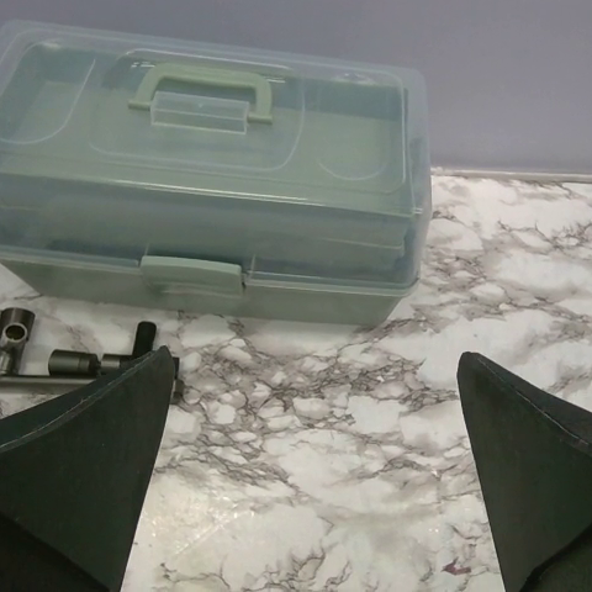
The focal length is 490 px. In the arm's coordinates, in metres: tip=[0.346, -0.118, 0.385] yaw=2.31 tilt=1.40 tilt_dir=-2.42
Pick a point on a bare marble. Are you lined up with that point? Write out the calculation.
Bare marble: pixel (315, 469)
Where the gripper would land if lowered vertically: (284, 511)
Gap right in the picture ≈ 0.028 m
Gap up in the picture ≈ 0.040 m
Picture right, in the arm's axes = (cos(yaw), sin(yaw)) = (cos(2.31), sin(2.31)) = (-0.674, 0.739)
Picture up, in the arm's axes = (-sin(yaw), cos(yaw)) = (-0.739, -0.674)
Move = gap right × picture right + gap up × picture up = 0.028 × (-0.674, 0.739) + 0.040 × (-0.739, -0.674) = (-0.048, -0.006) m
Target = tip + move = (0.346, -0.118) + (-0.048, -0.006) = (0.298, -0.124) m
Distance to move = √((-0.048)² + (-0.006)²) = 0.048 m
Lined up (within 0.02 m)? 0.048 ≥ 0.02, so no
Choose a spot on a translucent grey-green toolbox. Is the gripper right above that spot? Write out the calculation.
Translucent grey-green toolbox: pixel (131, 169)
Where the gripper would land if lowered vertically: (284, 511)
Gap right in the picture ≈ -0.139 m
Gap up in the picture ≈ 0.222 m
Picture right, in the arm's axes = (cos(yaw), sin(yaw)) = (cos(2.31), sin(2.31)) = (-0.674, 0.739)
Picture up, in the arm's axes = (-sin(yaw), cos(yaw)) = (-0.739, -0.674)
Move = gap right × picture right + gap up × picture up = -0.139 × (-0.674, 0.739) + 0.222 × (-0.739, -0.674) = (-0.070, -0.252) m
Target = tip + move = (0.346, -0.118) + (-0.070, -0.252) = (0.276, -0.370) m
Distance to move = √((-0.070)² + (-0.252)²) = 0.262 m
Lined up (within 0.02 m)? 0.262 ≥ 0.02, so no
